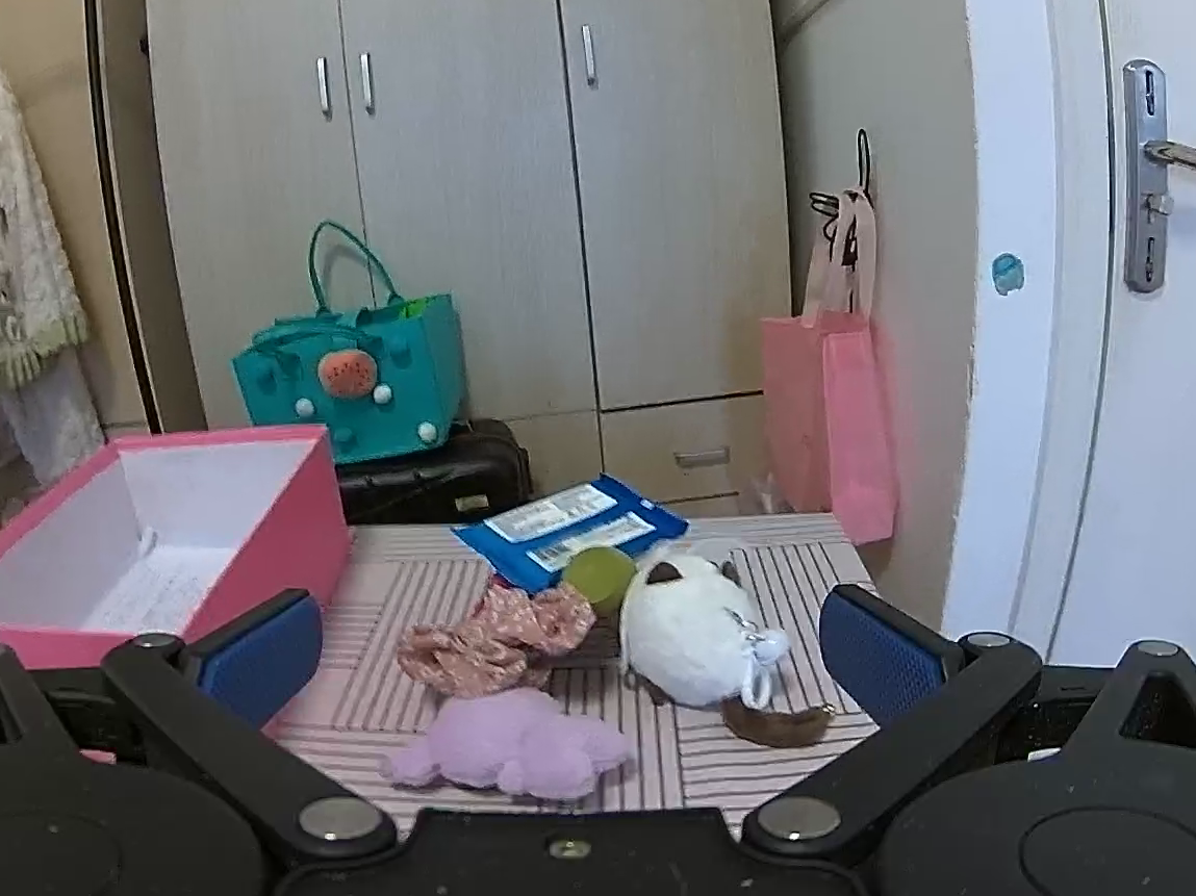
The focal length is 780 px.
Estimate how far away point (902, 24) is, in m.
0.703
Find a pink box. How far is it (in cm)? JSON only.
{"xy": [160, 532], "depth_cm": 61.2}
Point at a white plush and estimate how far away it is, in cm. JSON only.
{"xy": [692, 635], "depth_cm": 39.4}
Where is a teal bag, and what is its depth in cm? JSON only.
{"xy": [380, 377], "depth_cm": 110.1}
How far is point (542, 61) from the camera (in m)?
1.150
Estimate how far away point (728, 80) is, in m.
1.173
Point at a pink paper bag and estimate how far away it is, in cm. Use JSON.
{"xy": [825, 409], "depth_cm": 87.2}
